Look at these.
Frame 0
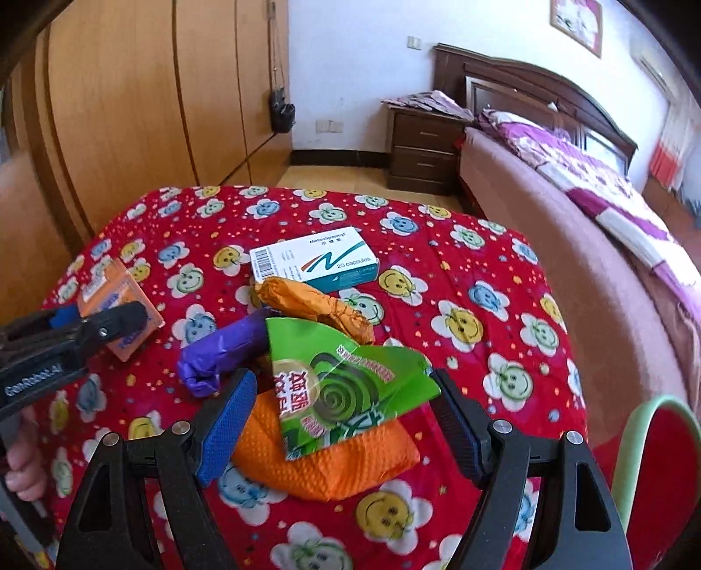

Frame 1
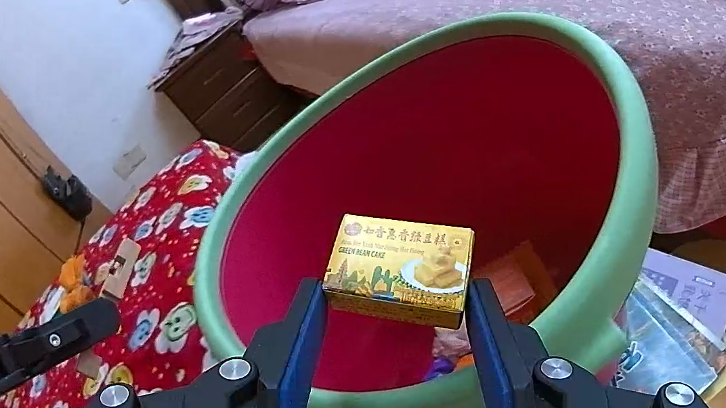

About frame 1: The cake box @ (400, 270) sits 11.5 cm from the camera.
